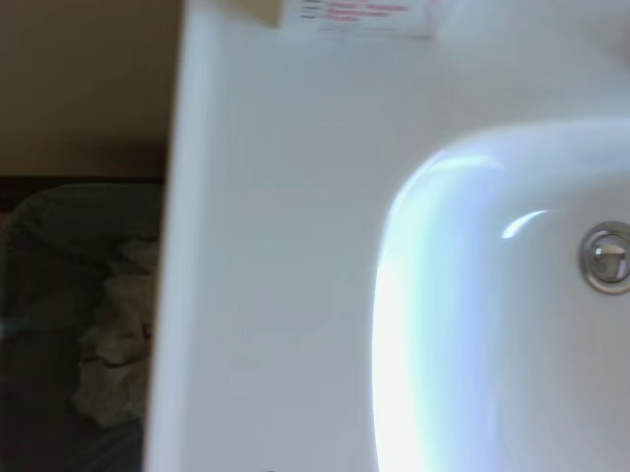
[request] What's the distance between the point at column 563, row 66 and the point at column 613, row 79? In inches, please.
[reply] 1.2 inches.
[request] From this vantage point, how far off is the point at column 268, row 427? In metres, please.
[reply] 0.276 metres.
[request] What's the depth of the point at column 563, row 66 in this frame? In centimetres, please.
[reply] 31.9 centimetres.
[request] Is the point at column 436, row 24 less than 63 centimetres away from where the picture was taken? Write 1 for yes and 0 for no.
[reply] 1
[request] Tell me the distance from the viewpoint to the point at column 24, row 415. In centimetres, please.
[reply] 72.3 centimetres.
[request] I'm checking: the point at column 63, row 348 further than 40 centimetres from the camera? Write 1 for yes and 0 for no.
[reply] 1
